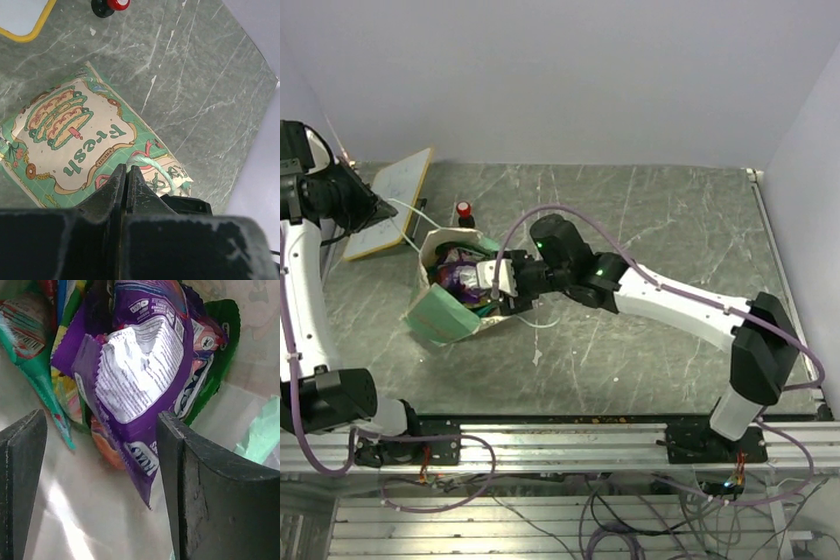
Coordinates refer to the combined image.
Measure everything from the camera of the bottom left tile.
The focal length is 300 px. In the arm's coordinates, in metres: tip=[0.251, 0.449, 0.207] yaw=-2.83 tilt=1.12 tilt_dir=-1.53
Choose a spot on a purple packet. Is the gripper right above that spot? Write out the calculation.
Purple packet: at (140, 363)
Spot straight below the gripper: (17, 421)
Gap right in the picture ≈ 0.030 m
Gap up in the picture ≈ 0.031 m
Picture right, in the arm's axes = (cos(yaw), sin(yaw)) = (cos(-2.83), sin(-2.83)) = (-0.952, -0.307)
Picture up, in the arm's axes = (-sin(yaw), cos(yaw)) = (0.307, -0.952)
Move = gap right · picture right + gap up · picture up = 0.030 · (-0.952, -0.307) + 0.031 · (0.307, -0.952) = (-0.019, -0.039) m
Target = tip + move = (0.251, 0.449) + (-0.019, -0.039) = (0.232, 0.410) m
Length of the move = √((-0.019)² + (-0.039)²) = 0.043 m
Lined up (within 0.02 m)? 0.043 ≥ 0.02, so no
